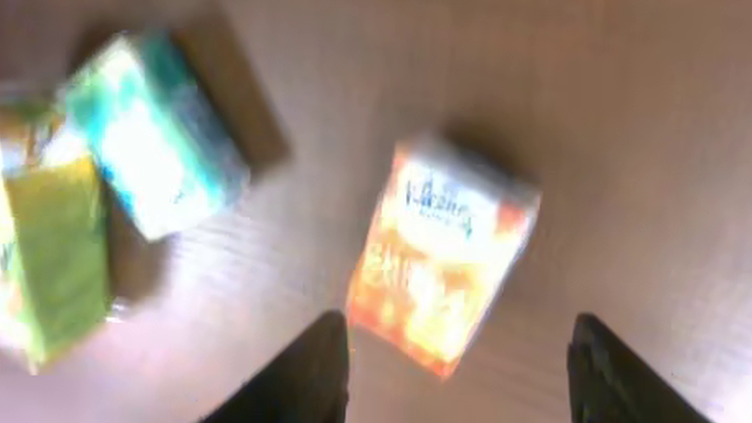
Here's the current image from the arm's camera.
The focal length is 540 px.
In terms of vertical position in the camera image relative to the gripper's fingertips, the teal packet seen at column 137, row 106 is further up.
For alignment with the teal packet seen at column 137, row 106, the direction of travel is left.
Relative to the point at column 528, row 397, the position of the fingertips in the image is higher.
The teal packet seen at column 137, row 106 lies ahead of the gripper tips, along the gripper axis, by 0.133 meters.
